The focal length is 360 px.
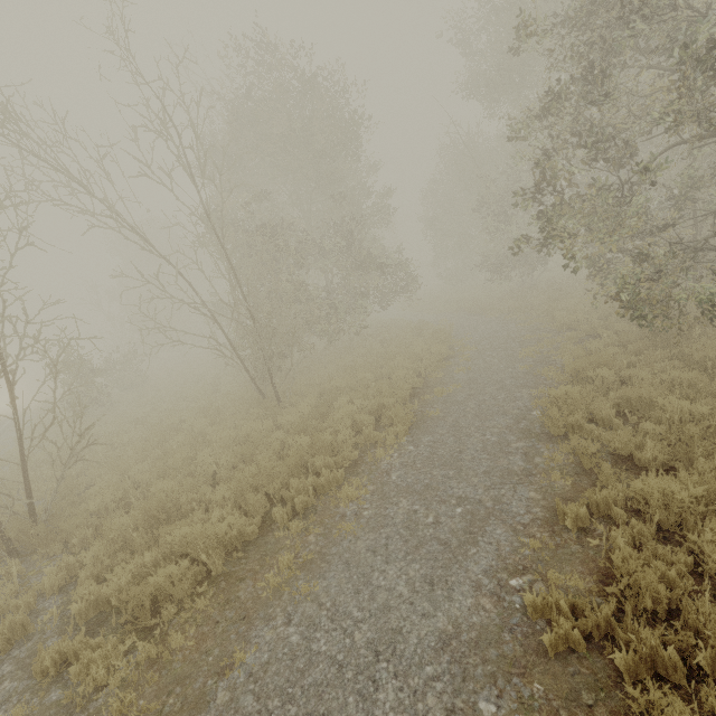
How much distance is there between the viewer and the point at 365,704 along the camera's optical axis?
11.0 ft

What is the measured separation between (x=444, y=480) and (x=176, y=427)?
974 cm

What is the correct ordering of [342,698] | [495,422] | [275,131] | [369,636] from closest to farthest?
[342,698], [369,636], [495,422], [275,131]

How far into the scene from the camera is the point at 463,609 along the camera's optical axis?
4004 mm

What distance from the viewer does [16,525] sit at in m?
6.86

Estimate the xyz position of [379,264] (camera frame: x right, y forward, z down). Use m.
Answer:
(1.06, 17.45, -4.55)

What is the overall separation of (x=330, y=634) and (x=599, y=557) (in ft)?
10.7

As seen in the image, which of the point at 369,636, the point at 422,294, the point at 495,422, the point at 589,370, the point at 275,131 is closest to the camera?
the point at 369,636

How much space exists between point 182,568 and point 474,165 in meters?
23.2

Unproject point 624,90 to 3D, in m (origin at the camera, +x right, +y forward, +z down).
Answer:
(5.74, 7.70, -5.76)

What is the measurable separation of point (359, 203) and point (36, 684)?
2119cm

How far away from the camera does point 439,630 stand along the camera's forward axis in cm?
384

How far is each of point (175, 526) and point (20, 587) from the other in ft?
8.71

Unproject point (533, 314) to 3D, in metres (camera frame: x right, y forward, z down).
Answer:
(8.51, 17.39, -2.09)

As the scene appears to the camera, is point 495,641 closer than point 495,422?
Yes

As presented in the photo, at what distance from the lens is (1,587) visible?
5684mm

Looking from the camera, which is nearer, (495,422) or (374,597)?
(374,597)

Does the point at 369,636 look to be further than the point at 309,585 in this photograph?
No

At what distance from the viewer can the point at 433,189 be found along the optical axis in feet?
95.2

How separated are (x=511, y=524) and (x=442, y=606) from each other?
5.27 ft

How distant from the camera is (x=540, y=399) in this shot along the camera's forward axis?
8219 mm

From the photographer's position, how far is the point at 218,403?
45.4 feet

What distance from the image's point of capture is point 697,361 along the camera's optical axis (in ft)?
25.5
